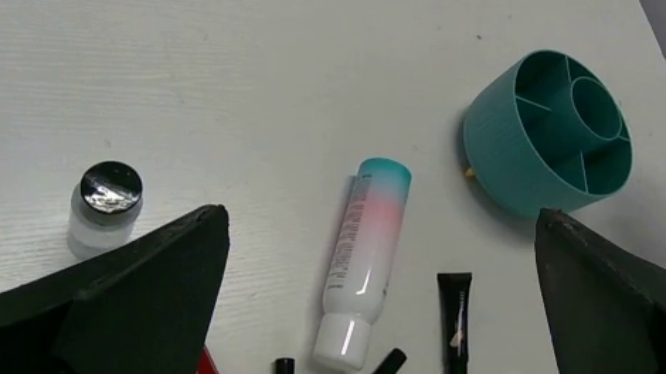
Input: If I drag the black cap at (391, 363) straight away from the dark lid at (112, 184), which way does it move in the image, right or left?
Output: right
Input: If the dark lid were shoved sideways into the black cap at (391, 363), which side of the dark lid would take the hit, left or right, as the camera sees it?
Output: right
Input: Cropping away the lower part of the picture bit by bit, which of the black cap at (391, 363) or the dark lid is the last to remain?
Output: the dark lid
